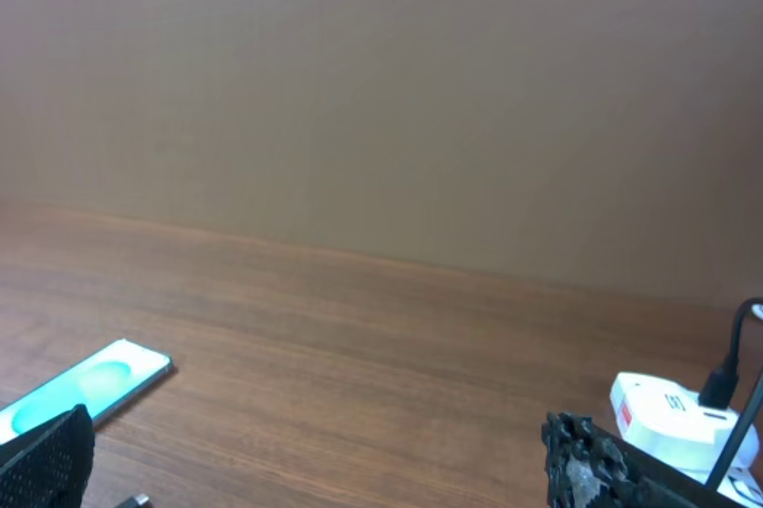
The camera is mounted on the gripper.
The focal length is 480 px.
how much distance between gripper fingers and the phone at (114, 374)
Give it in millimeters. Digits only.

348

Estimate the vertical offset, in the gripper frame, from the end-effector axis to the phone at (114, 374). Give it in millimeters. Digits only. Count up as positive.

-177

